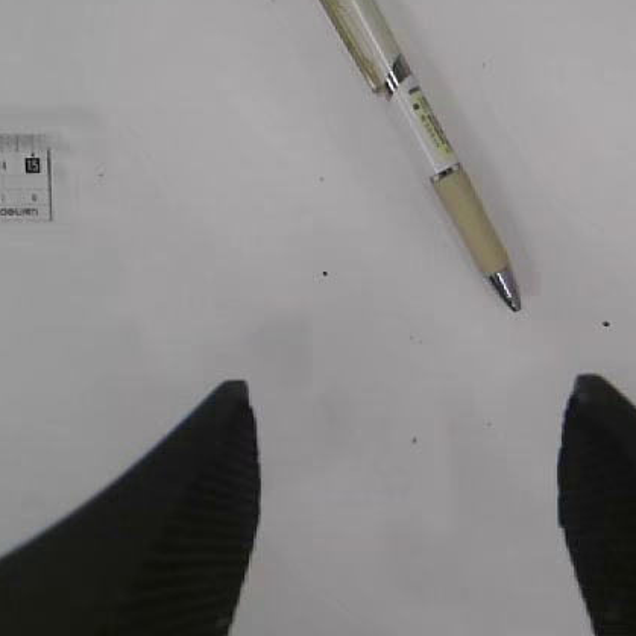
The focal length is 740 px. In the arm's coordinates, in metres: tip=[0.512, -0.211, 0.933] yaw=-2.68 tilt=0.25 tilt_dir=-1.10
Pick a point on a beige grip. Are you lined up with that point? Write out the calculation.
Beige grip: pixel (456, 188)
Spot straight below the gripper: (399, 244)
Error right in the image ≈ 0.018 m
Error up in the image ≈ 0.021 m
Image right, in the arm's axes = (cos(yaw), sin(yaw)) = (cos(-2.68), sin(-2.68)) = (-0.895, -0.445)
Image up, in the arm's axes = (-sin(yaw), cos(yaw)) = (0.445, -0.895)
Move = error right × image right + error up × image up = 0.018 × (-0.895, -0.445) + 0.021 × (0.445, -0.895) = (-0.007, -0.027) m
Goal = tip + move = (0.512, -0.211) + (-0.007, -0.027) = (0.505, -0.238) m
Distance to move = √((-0.007)² + (-0.027)²) = 0.028 m
Lined up (within 0.02 m)? 0.028 ≥ 0.02, so no
